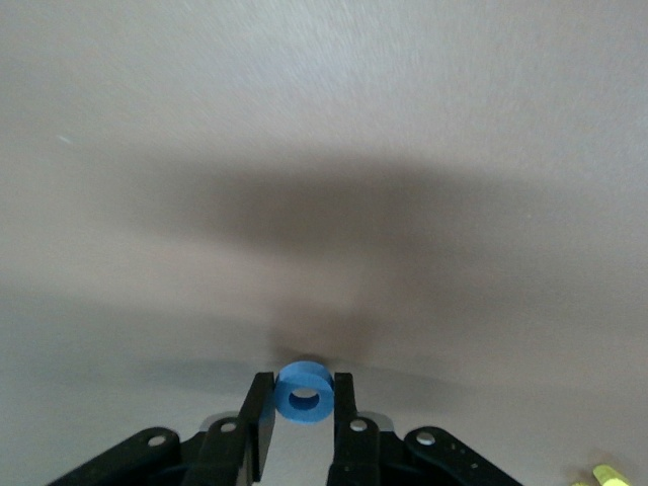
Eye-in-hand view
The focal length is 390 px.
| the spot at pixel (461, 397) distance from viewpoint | 17cm |
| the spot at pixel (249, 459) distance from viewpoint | 12cm |
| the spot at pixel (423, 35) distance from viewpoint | 12cm |
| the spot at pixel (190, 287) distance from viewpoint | 15cm |
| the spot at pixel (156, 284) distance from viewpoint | 15cm |
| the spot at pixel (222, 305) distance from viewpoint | 15cm |
